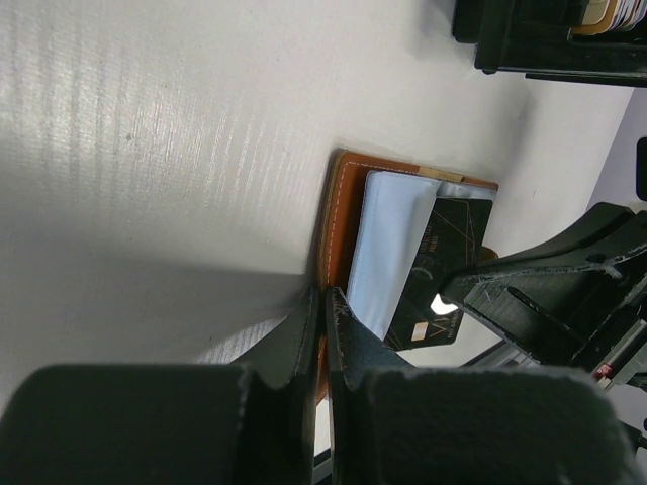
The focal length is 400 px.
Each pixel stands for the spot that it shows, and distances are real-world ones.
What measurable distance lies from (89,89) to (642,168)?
0.974 feet

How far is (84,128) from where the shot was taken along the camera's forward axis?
7.7 cm

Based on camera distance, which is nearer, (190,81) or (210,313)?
(190,81)

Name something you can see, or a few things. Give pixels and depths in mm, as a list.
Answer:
- brown wallet [339,202]: 137 mm
- pale blue sleeve [389,243]: 163 mm
- black card [445,264]: 200 mm
- tabletop [152,152]: 88 mm

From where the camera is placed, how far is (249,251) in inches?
4.66

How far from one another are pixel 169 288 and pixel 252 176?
0.124ft

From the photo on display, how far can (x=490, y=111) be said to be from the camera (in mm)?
220

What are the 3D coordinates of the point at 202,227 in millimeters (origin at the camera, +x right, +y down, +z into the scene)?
(-33, -3, 104)

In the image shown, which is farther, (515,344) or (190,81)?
(515,344)

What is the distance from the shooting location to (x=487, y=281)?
196mm

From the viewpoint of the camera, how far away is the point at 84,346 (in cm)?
9.1

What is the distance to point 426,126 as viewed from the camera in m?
0.172

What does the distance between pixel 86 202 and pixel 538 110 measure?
301 millimetres

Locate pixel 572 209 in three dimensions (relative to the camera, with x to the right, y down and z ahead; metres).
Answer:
(0.342, -0.038, 0.533)

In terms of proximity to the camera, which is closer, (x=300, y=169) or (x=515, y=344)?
(x=300, y=169)

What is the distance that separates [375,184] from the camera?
0.142 meters

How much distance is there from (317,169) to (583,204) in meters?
0.617

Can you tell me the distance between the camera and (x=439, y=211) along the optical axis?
182mm
